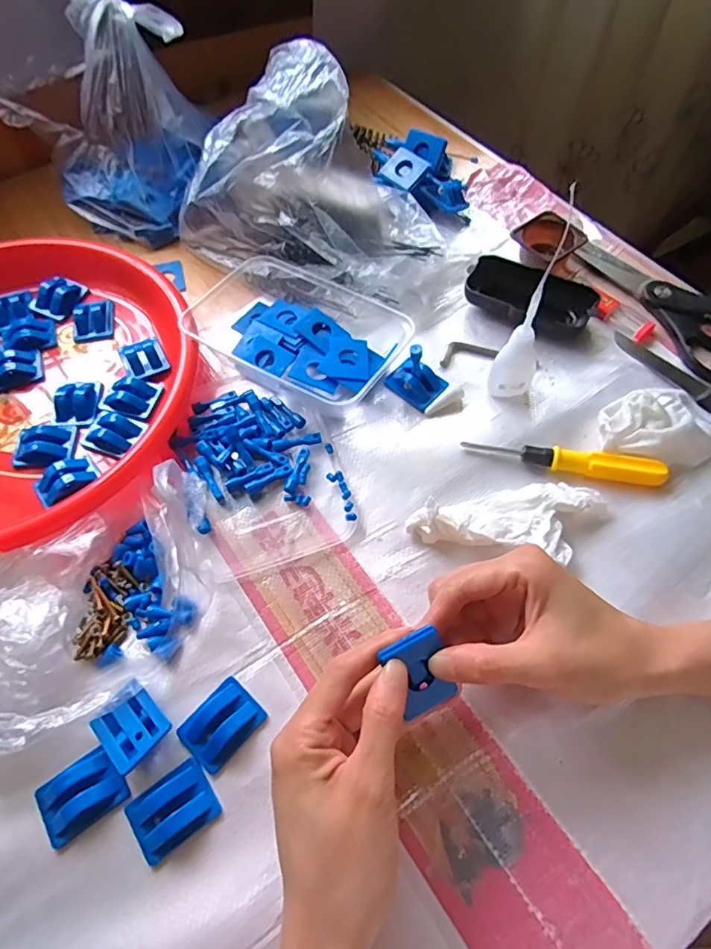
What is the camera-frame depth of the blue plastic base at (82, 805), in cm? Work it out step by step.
Edge pixels: (47, 835), (124, 776)
Physical size parallel to the image plane ~ 5.4 cm
Size in pixels = sqrt((124 - 47)**2 + (835 - 776)**2) = 97 px
Focal length ~ 530 px
Distance = focal length * physical size / size in pixels = 530 * 5.4 / 97 = 29.5 cm
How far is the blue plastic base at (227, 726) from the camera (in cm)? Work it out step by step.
Edge pixels: (191, 755), (251, 696)
Physical size parallel to the image plane ~ 5.0 cm
Size in pixels = sqrt((251 - 191)**2 + (755 - 696)**2) = 84 px
Distance = focal length * physical size / size in pixels = 530 * 5.0 / 84 = 31.5 cm
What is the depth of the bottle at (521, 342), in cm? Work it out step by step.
Edge pixels: (575, 181), (503, 400)
Physical size parallel to the image plane ~ 16.0 cm
Size in pixels = sqrt((575 - 503)**2 + (400 - 181)**2) = 231 px
Distance = focal length * physical size / size in pixels = 530 * 16.0 / 231 = 36.7 cm
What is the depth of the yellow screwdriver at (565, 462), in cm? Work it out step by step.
Edge pixels: (463, 449), (670, 474)
Physical size parallel to the image plane ~ 15.4 cm
Size in pixels = sqrt((670 - 463)**2 + (474 - 449)**2) = 209 px
Distance = focal length * physical size / size in pixels = 530 * 15.4 / 209 = 39.1 cm
